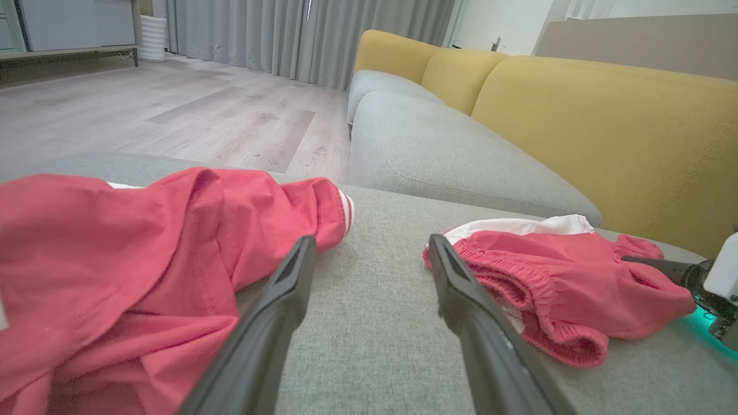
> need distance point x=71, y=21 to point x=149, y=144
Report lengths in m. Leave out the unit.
1.24
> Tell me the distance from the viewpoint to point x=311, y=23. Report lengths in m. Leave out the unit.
3.10
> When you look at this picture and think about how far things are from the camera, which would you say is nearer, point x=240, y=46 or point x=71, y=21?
point x=71, y=21
